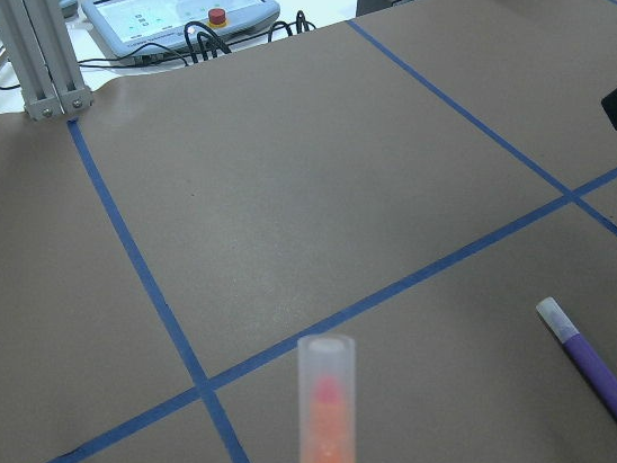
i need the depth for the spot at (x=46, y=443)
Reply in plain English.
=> By my estimate, the spot at (x=46, y=443) is 349 mm from the camera.
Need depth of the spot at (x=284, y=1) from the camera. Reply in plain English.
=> The z-distance from the camera to the spot at (x=284, y=1) is 994 mm.
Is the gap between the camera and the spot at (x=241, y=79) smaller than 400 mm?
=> no
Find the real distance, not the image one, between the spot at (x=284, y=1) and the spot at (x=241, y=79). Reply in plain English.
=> A string stretched from the spot at (x=284, y=1) to the spot at (x=241, y=79) would measure 440 mm.
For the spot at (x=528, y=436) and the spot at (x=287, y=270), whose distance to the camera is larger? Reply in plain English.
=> Ranking the spot at (x=528, y=436) and the spot at (x=287, y=270) by depth, the farther comes out as the spot at (x=287, y=270).
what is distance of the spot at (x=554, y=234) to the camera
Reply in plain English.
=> In camera coordinates, the spot at (x=554, y=234) has a depth of 491 mm.
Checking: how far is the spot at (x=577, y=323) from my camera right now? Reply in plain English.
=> By my estimate, the spot at (x=577, y=323) is 429 mm from the camera.
